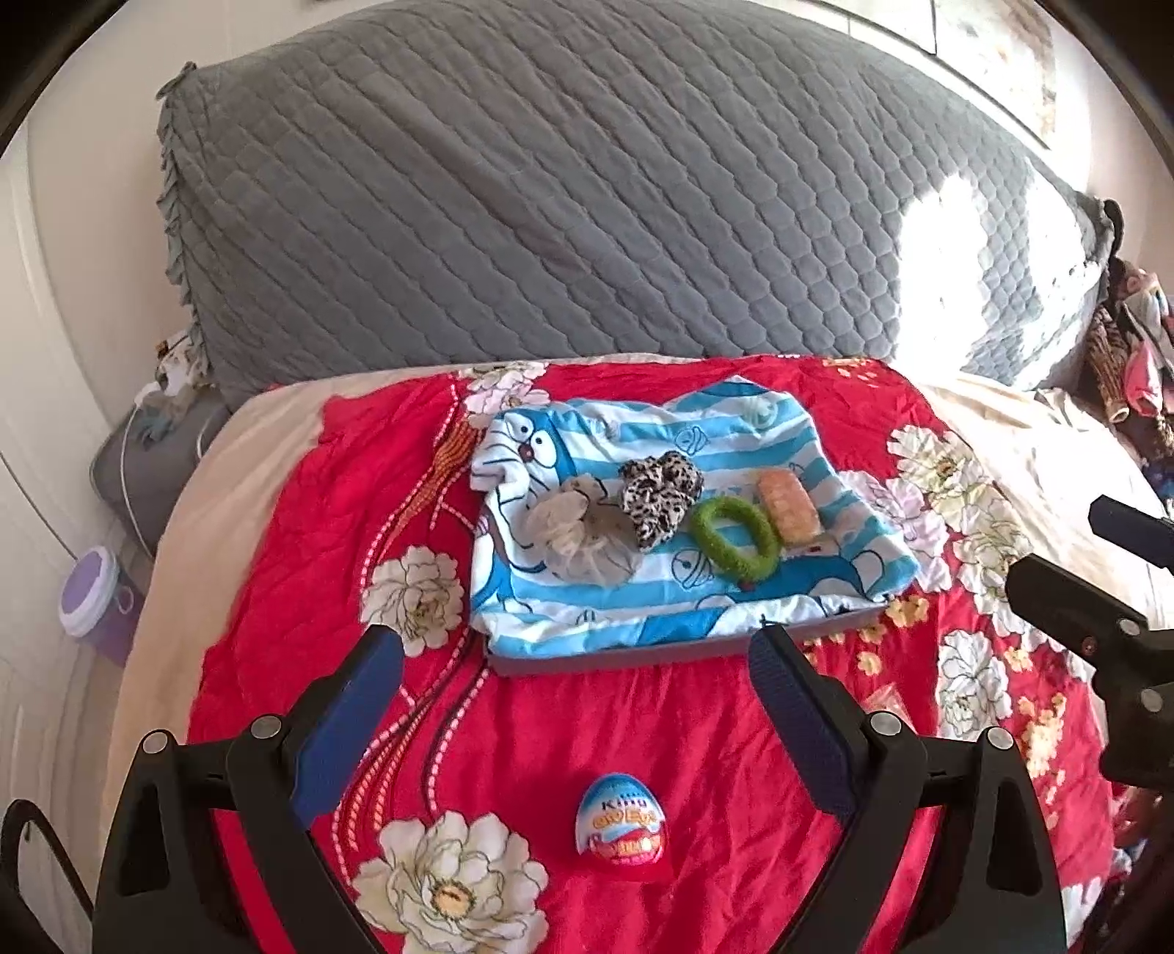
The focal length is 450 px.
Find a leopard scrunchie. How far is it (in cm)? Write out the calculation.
Pixel: (657, 489)
Opposite edges: (646, 457), (678, 528)
Size in the image = √((678 − 646)² + (528 − 457)²) = 78 px
Physical size ≈ 6.5 cm
Depth = focal length × physical size / size in the image = 450 × 6.5 / 78 = 37.5 cm
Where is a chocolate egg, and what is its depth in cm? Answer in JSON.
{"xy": [621, 819], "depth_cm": 20.8}
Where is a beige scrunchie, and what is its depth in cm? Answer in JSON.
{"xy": [584, 533], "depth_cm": 34.9}
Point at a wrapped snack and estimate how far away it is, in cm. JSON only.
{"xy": [787, 505], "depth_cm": 36.1}
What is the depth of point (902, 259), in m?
0.539
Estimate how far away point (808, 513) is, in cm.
34.8
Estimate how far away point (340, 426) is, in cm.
47.9
